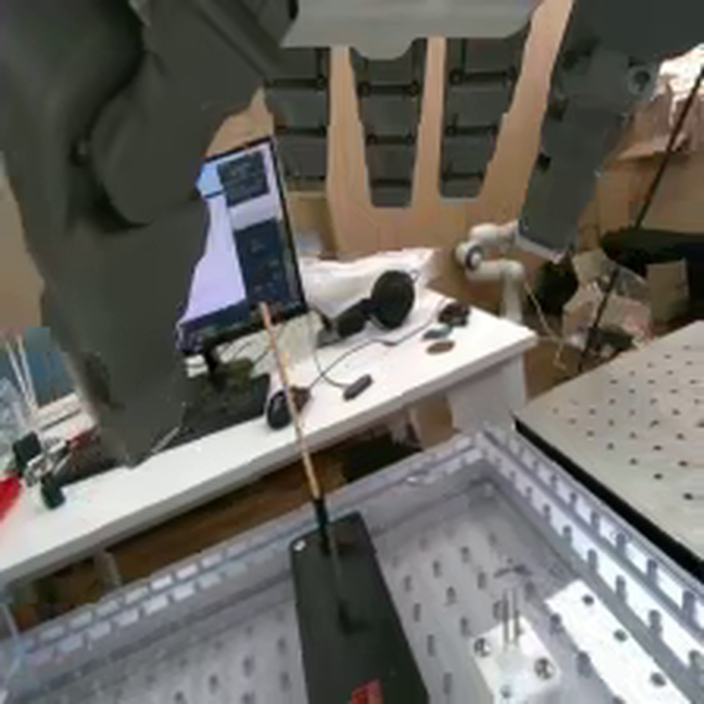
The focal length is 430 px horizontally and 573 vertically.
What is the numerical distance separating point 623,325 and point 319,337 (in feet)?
5.31

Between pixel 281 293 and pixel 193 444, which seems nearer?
pixel 193 444

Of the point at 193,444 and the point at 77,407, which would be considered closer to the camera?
the point at 193,444

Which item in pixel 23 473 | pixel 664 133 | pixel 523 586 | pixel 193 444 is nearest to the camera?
pixel 523 586

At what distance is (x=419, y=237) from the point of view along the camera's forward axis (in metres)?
2.62

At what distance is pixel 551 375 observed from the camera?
2439 mm

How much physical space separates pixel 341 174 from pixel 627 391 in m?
2.18

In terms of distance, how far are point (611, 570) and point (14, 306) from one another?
2.97 m

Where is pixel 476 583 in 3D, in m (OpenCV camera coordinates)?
(0.085, 0.125, 0.307)

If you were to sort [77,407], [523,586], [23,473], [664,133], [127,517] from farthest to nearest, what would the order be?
[664,133], [77,407], [23,473], [127,517], [523,586]

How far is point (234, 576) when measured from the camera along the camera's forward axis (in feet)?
1.26

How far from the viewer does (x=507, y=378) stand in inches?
31.48

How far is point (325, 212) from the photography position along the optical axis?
2.55 metres

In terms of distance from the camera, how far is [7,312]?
2.38m

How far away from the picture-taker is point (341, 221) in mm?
2498

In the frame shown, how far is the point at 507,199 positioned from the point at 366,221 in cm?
103.1

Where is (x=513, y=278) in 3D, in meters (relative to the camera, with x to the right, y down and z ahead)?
(0.962, -0.335, 2.634)

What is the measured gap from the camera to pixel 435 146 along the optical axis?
2.56 m

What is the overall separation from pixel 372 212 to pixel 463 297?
733 millimetres

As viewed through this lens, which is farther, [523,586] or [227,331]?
[227,331]

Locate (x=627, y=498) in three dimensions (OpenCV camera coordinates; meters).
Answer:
(0.211, 0.087, 0.333)

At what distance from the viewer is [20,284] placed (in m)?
2.38

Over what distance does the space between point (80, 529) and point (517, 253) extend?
291.7 centimetres
